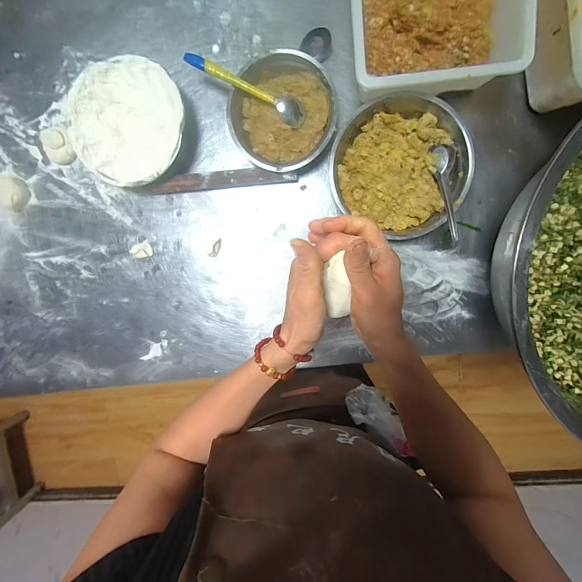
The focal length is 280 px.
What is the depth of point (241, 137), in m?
0.448
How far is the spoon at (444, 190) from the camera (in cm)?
44.1
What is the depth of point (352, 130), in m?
0.438
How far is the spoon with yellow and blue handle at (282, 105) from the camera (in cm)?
44.8
